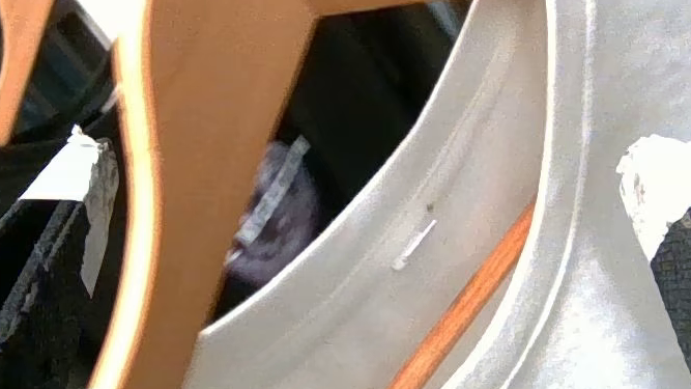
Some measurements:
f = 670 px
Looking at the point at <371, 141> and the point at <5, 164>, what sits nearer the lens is the point at <5, 164>.
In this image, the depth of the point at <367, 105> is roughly 64.7 centimetres.
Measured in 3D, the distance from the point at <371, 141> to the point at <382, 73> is 6.8 centimetres.
